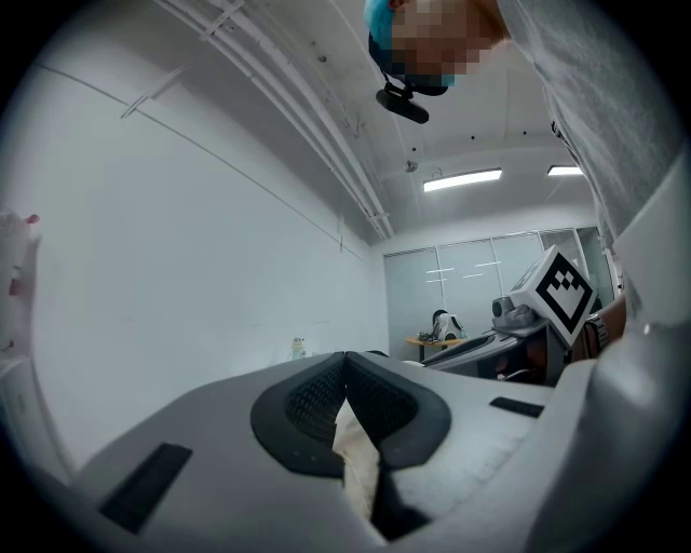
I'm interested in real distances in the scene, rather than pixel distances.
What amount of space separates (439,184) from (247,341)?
283.4cm

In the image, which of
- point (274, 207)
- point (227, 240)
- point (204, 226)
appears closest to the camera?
point (204, 226)

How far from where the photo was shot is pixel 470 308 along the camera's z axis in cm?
248.7

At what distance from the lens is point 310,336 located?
4.940 feet

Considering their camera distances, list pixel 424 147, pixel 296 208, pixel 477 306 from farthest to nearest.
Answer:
1. pixel 477 306
2. pixel 424 147
3. pixel 296 208

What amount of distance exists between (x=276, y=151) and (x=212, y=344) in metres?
1.782

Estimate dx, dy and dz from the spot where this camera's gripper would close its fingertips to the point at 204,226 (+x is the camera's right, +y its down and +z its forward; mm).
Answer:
(-840, -346, 667)

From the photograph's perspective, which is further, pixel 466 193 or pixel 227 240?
pixel 466 193

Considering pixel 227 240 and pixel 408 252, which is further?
pixel 408 252

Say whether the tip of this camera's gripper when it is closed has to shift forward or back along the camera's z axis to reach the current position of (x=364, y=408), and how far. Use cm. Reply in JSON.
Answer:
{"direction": "back", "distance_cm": 3.1}

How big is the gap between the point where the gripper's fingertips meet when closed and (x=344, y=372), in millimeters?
18

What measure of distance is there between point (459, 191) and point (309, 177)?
10.246 feet

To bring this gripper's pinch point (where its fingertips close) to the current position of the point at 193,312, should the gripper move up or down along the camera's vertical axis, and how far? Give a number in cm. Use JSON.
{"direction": "down", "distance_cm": 14.9}

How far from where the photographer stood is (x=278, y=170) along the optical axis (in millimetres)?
1377

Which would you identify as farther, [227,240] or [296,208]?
[296,208]

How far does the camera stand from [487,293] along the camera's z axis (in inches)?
93.66

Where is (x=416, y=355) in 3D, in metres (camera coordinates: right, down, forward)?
(1.359, 1.525, 2.749)

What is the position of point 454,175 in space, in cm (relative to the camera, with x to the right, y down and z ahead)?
(152.7, -139.0, 180.7)

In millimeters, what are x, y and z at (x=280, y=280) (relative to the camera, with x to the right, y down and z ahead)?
(-526, 42, 1288)

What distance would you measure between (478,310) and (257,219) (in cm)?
349.8

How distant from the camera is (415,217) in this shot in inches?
129.08

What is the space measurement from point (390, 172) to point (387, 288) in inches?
88.72

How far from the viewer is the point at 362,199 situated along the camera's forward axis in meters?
2.216

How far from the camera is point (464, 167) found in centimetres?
222.2

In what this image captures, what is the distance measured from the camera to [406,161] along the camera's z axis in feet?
5.842

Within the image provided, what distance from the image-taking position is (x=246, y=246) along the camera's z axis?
1.041m

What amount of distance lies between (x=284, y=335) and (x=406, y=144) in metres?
3.254
